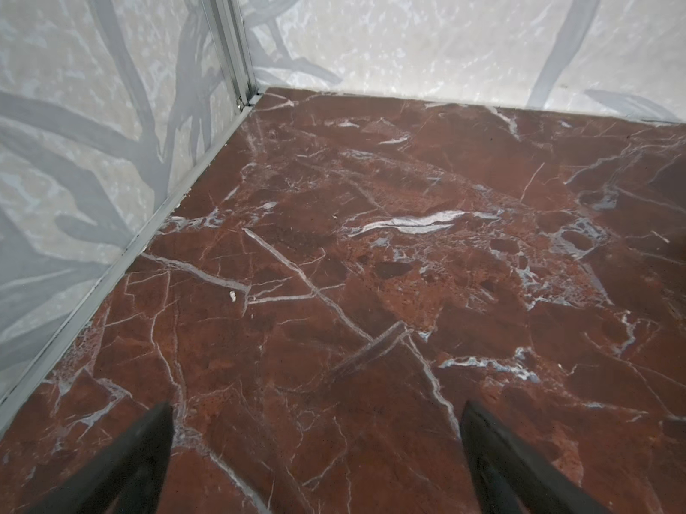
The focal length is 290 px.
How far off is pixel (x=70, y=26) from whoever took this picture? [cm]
21.5 cm
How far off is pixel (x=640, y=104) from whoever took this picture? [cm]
35.3 cm
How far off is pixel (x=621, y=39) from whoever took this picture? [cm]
31.8 cm
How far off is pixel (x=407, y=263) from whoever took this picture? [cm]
22.7 cm
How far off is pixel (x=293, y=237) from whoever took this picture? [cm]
24.3 cm
